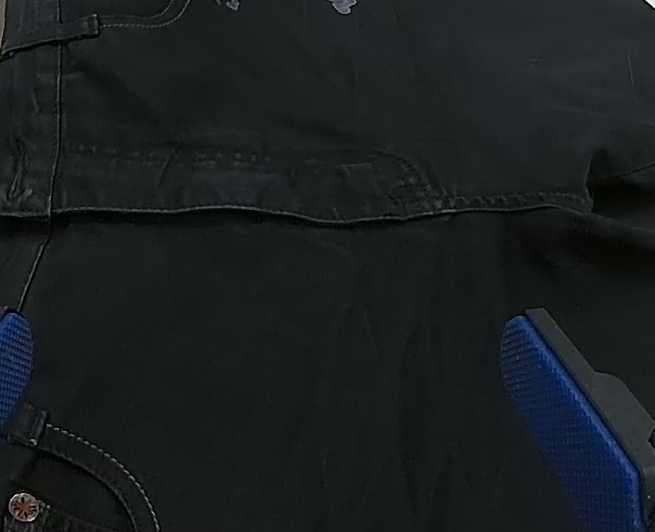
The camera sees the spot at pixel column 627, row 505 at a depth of seven centimetres.
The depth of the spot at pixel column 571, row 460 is nine centimetres.
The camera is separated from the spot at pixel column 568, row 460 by nine centimetres.
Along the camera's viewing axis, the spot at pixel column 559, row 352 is ten centimetres out.
